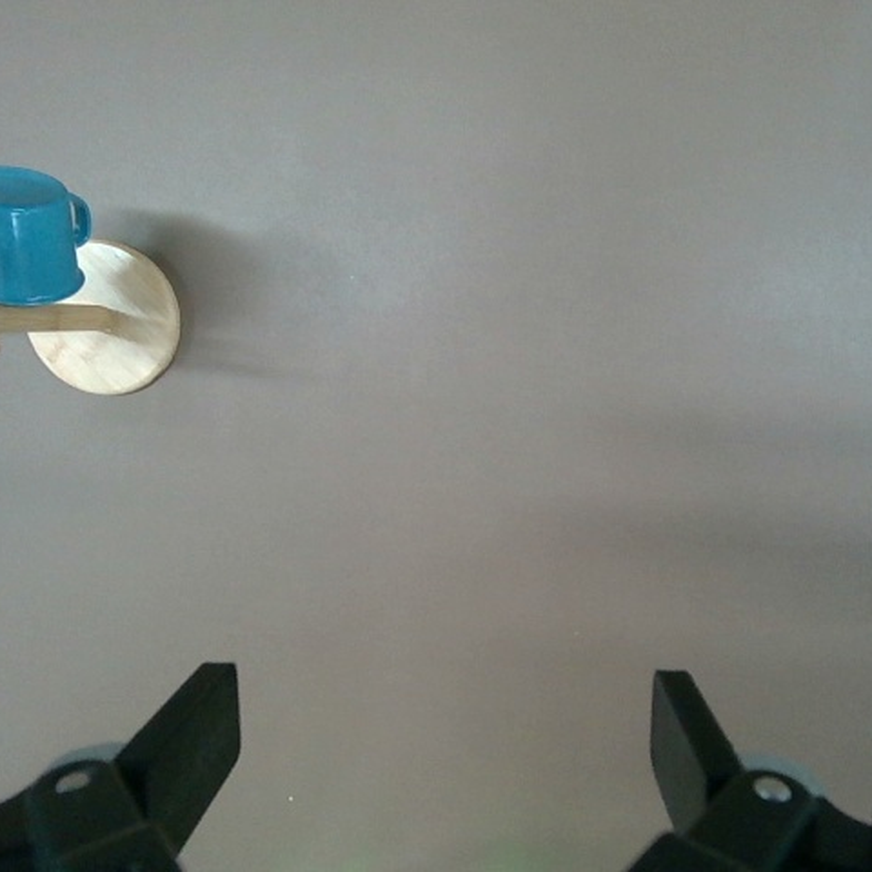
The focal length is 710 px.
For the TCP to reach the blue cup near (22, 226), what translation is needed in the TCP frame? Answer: 289 mm to the left, 176 mm up and 296 mm forward.
